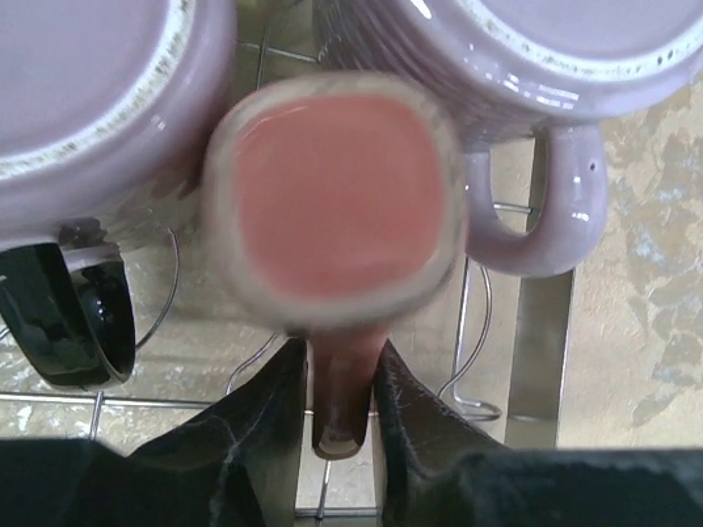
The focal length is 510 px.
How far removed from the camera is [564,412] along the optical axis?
26.1 centimetres

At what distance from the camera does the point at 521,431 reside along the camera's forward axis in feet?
0.833

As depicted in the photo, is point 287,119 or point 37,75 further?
point 287,119

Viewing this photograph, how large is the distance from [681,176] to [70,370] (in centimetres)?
31.1

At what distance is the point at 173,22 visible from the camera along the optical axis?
8.5cm

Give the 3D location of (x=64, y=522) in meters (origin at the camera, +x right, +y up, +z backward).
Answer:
(-0.020, -0.018, -0.036)

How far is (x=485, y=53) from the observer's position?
101mm

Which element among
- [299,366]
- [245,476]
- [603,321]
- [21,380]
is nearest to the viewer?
[245,476]

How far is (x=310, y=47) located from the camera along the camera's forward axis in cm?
22.2

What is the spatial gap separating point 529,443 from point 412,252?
192 millimetres

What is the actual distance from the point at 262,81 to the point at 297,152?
128 millimetres

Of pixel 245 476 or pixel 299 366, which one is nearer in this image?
pixel 245 476

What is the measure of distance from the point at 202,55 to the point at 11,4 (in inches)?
1.16

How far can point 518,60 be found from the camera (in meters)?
0.101

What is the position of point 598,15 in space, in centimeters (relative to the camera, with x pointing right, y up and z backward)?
(5.2, 5.3, -10.6)

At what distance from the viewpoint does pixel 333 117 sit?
0.343ft

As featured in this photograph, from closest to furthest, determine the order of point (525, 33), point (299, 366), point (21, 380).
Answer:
1. point (525, 33)
2. point (299, 366)
3. point (21, 380)

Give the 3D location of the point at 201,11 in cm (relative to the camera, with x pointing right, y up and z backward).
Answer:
(-2.5, 4.3, -8.6)

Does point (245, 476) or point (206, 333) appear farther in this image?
point (206, 333)

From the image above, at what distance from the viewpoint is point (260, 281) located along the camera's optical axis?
0.105 metres

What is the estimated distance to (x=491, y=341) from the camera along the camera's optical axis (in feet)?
0.816

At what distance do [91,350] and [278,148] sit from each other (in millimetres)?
56

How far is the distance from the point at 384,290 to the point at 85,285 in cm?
7.2
